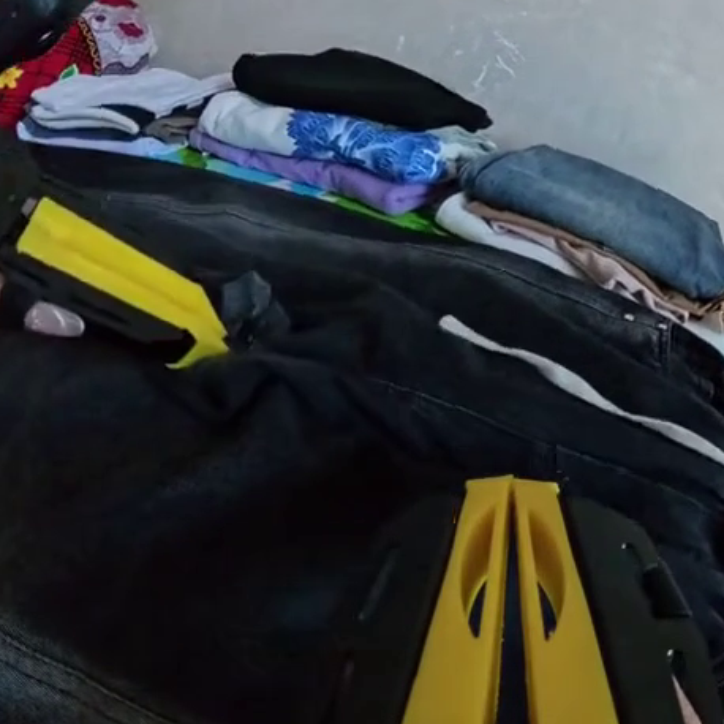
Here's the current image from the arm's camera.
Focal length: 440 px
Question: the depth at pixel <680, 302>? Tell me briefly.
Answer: It's 57.2 centimeters away.

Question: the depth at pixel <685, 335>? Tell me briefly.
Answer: It's 45.4 centimeters away.

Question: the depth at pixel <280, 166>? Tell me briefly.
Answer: It's 79.5 centimeters away.

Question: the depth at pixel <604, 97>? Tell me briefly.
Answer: It's 86.7 centimeters away.

